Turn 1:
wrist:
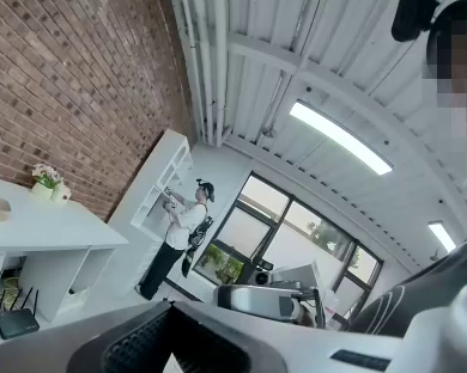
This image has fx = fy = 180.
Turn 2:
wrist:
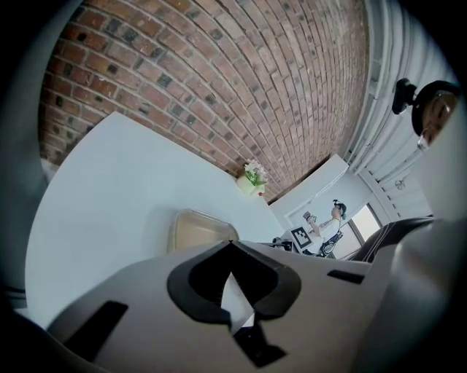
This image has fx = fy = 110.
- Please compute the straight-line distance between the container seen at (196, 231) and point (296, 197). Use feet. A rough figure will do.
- 5 feet.
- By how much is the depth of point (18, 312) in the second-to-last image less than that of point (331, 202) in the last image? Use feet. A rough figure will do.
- 5 feet.
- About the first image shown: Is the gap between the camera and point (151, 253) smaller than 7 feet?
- Yes.
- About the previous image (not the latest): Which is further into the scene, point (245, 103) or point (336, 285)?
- Point (336, 285).
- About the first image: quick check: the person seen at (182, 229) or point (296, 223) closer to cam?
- The person seen at (182, 229).
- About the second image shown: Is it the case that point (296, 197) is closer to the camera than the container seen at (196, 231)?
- No.
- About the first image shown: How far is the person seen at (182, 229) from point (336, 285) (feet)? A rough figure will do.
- 11 feet.
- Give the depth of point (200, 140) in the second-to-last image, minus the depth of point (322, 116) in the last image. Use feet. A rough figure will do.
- 9 feet.
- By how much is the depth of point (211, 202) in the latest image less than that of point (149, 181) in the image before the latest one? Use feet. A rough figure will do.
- 5 feet.
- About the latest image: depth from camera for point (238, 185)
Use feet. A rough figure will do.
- 2 feet.
